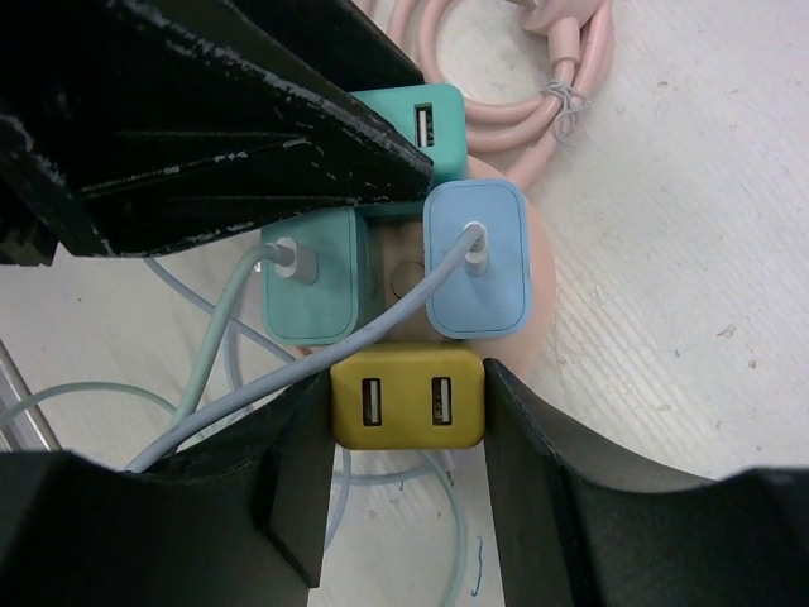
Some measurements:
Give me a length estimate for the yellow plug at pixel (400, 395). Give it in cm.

around 3.9 centimetres

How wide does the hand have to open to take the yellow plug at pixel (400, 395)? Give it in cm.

around 2.7 centimetres

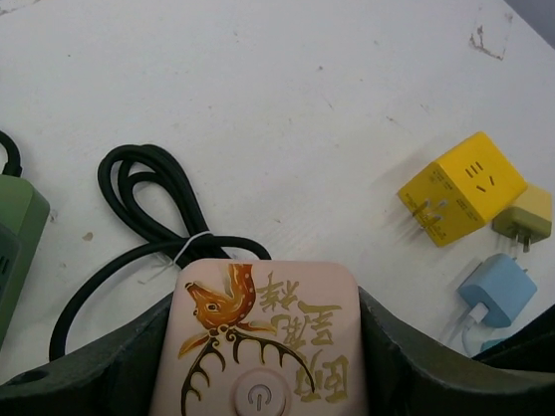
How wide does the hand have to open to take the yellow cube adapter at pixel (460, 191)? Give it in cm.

around 5.7 centimetres

